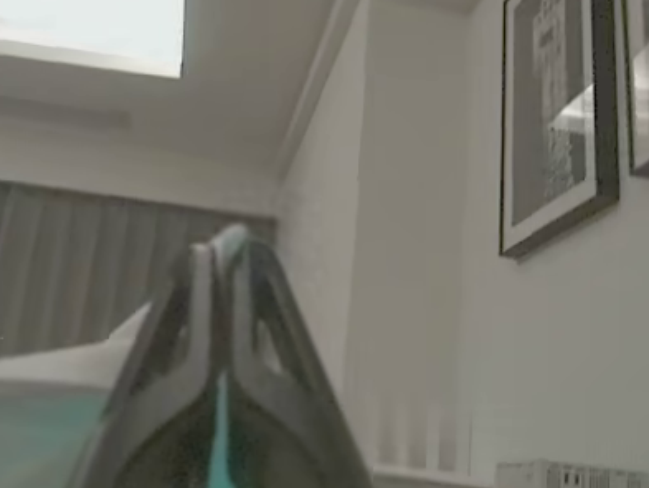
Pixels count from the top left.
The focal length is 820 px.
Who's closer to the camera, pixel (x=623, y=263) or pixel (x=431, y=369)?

Pixel (x=623, y=263)

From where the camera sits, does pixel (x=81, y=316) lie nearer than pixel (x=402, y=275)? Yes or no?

No

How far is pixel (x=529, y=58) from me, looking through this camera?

Roughly 176 cm

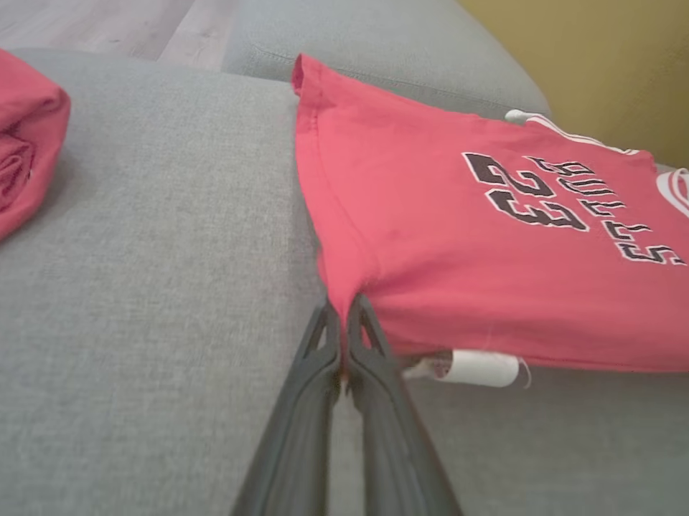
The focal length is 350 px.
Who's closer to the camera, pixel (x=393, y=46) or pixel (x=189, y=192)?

Pixel (x=189, y=192)

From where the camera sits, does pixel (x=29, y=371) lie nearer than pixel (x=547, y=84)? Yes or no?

Yes

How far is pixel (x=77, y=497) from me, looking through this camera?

Roughly 11 cm

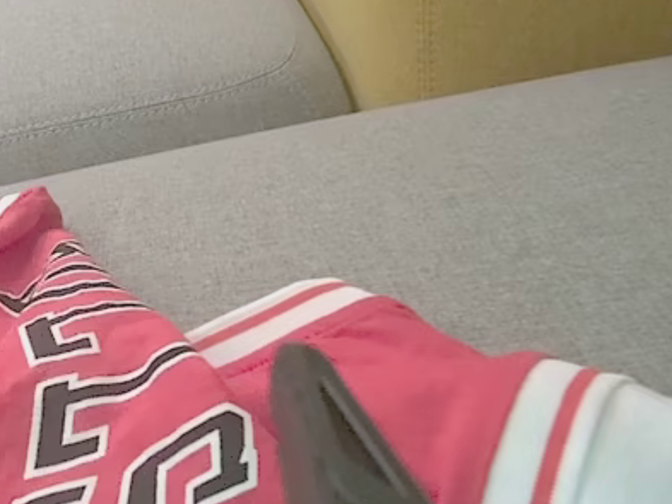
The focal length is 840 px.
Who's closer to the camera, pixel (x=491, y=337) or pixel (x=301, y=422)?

Pixel (x=301, y=422)

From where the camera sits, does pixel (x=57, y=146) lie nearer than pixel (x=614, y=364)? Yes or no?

No

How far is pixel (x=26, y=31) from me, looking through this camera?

Roughly 66 cm

